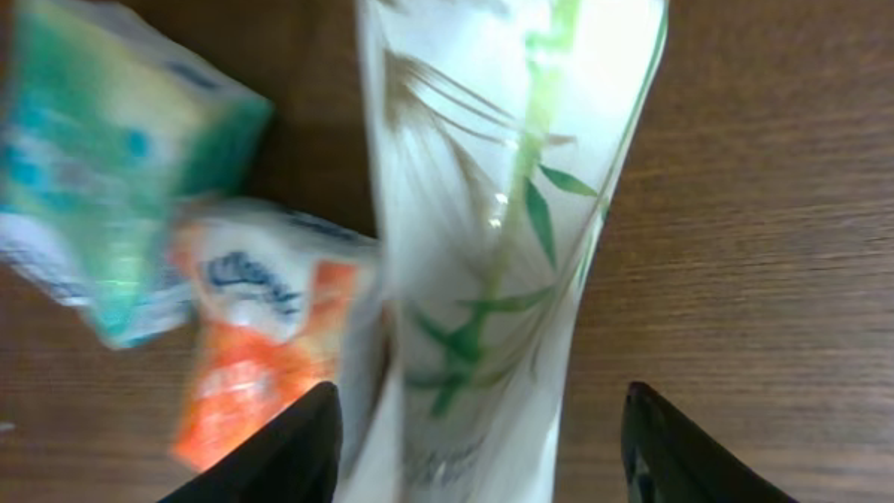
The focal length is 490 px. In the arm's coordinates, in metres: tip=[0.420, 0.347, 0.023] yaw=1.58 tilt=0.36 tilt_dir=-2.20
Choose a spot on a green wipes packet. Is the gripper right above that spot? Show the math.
Green wipes packet: pixel (135, 127)
Going straight down, the gripper lands at: (494, 370)
Offset right in the image ≈ -0.084 m
Offset up in the image ≈ 0.054 m
Image right, in the arm's axes = (cos(yaw), sin(yaw)) = (cos(1.58), sin(1.58)) = (-0.009, 1.000)
Image up, in the arm's axes = (-sin(yaw), cos(yaw)) = (-1.000, -0.009)
Move = offset right · image right + offset up · image up = -0.084 · (-0.009, 1.000) + 0.054 · (-1.000, -0.009) = (-0.053, -0.084) m
New position = tip + move = (0.420, 0.347) + (-0.053, -0.084) = (0.367, 0.263) m
Length of the move = √((-0.053)² + (-0.084)²) = 0.099 m
Lined up (within 0.02 m)? 0.099 ≥ 0.02, so no
